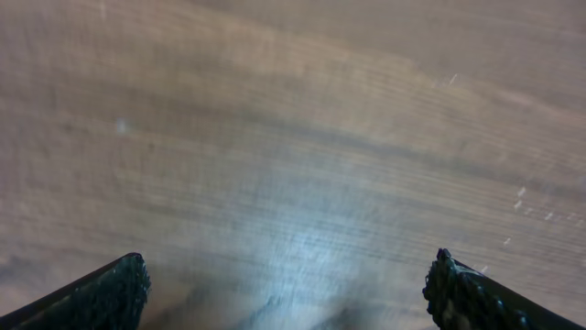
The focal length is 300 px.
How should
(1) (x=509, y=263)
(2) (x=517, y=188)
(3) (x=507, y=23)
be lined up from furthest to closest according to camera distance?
1. (3) (x=507, y=23)
2. (2) (x=517, y=188)
3. (1) (x=509, y=263)

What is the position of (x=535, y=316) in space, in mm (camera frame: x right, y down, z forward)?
(49, 30, 60)

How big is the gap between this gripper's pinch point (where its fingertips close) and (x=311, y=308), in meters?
0.043

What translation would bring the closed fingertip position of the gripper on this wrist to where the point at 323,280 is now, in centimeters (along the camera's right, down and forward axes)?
(1.4, 1.7, 3.8)

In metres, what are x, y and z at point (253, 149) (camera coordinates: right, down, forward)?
(-0.021, -0.009, 0.155)

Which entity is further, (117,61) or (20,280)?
(117,61)

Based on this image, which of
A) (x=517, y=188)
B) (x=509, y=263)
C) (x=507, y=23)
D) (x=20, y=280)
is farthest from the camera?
(x=507, y=23)

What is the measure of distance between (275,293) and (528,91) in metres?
0.238

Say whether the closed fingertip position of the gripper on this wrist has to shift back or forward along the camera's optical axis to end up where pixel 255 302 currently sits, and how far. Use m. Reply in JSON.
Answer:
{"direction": "forward", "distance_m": 0.028}

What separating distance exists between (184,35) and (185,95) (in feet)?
0.145

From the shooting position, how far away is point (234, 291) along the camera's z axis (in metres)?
0.124

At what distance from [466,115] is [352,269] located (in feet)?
0.442

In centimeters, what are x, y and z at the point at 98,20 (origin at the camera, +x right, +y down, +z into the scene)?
(-11.2, -8.4, 16.9)

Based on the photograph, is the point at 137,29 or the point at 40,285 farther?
the point at 137,29

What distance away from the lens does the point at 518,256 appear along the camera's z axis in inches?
6.28

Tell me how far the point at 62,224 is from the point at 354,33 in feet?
0.664

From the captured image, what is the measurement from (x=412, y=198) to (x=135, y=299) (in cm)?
13.6

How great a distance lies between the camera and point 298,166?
0.156 metres

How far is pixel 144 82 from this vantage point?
6.28 inches

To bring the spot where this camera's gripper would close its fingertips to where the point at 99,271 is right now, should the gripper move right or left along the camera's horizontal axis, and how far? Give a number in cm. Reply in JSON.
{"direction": "left", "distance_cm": 5.0}

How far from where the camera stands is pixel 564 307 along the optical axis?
0.152 meters

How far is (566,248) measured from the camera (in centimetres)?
16.8

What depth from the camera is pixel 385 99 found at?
0.190m

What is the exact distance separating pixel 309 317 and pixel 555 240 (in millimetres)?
152

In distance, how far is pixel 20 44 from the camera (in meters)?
0.154

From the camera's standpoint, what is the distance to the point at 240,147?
0.506 feet
